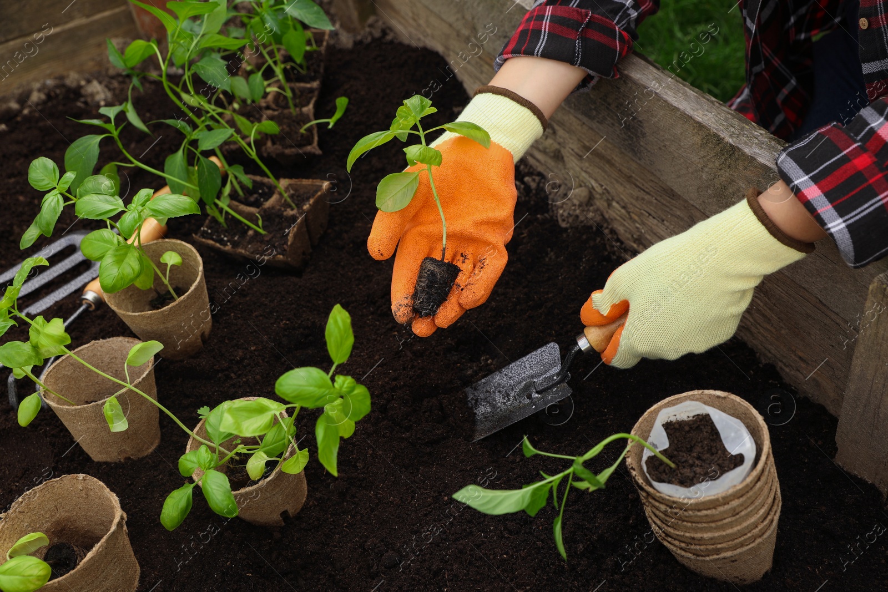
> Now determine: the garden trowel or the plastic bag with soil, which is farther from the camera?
The garden trowel
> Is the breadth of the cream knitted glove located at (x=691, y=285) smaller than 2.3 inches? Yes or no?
No
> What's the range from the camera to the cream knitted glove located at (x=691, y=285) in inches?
25.6 inches
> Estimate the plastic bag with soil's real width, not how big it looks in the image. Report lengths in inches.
2.9 inches
